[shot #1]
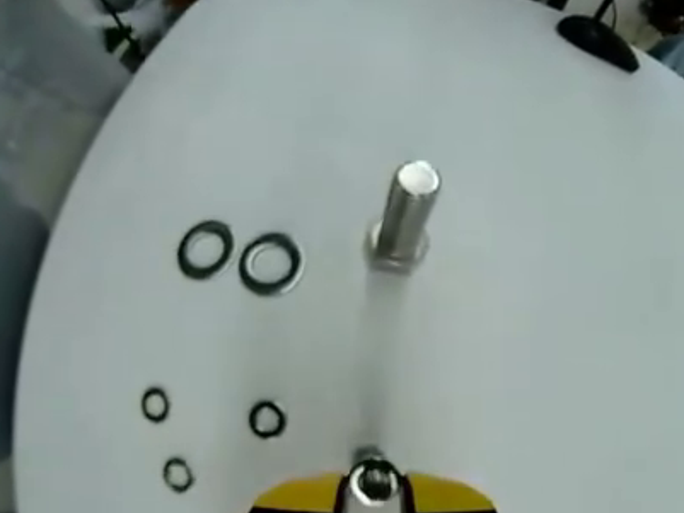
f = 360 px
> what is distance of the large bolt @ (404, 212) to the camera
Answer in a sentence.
The large bolt @ (404, 212) sits about 14.3 cm away.
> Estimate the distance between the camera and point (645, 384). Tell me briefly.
Depth: 15.8 cm.
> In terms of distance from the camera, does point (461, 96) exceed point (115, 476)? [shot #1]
yep
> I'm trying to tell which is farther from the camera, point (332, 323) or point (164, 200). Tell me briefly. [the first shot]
Point (164, 200).
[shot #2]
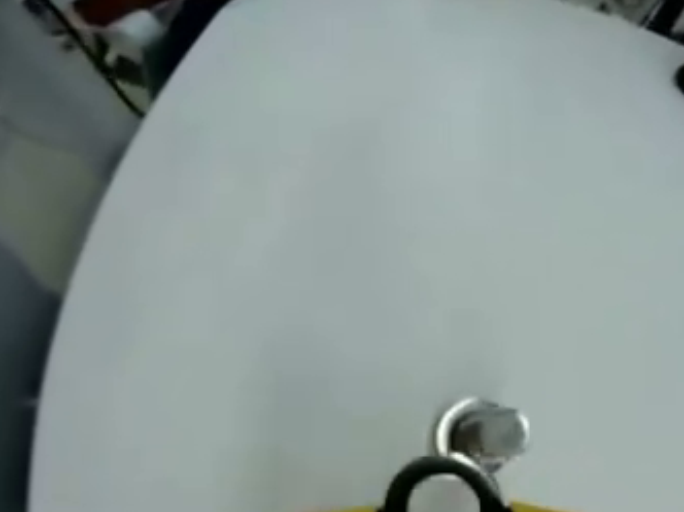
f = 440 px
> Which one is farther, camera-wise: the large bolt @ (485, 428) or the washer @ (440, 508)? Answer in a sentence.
The washer is more distant.
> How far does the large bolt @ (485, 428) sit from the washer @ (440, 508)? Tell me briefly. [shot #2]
Straight line: 7.4 cm.
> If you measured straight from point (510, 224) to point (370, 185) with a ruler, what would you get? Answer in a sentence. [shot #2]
My estimate is 8.1 cm.
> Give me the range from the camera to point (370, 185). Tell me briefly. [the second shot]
Maybe 24.6 cm.
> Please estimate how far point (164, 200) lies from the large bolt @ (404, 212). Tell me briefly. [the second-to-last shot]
roughly 15.3 cm
